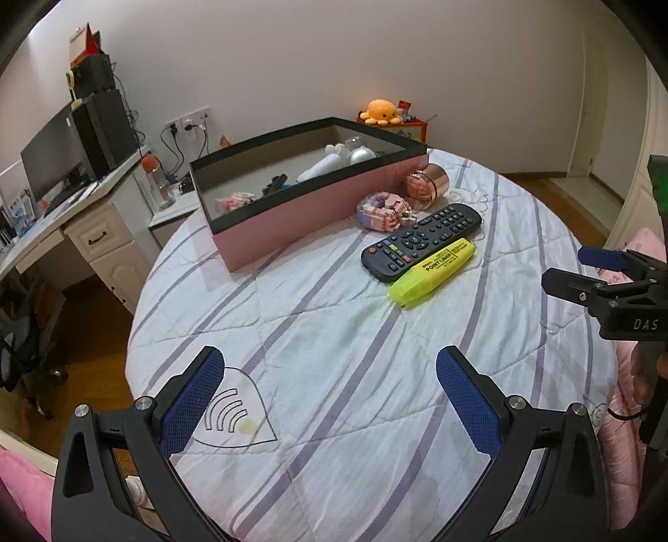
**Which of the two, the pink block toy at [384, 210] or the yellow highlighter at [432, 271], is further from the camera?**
The pink block toy.

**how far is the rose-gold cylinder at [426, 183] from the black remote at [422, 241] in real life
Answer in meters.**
0.075m.

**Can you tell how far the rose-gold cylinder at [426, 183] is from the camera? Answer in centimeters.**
25.4cm.

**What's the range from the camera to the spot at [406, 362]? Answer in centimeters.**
15.9cm.

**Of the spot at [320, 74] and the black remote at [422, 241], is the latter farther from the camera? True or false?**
False.

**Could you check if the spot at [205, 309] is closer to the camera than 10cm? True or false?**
False.

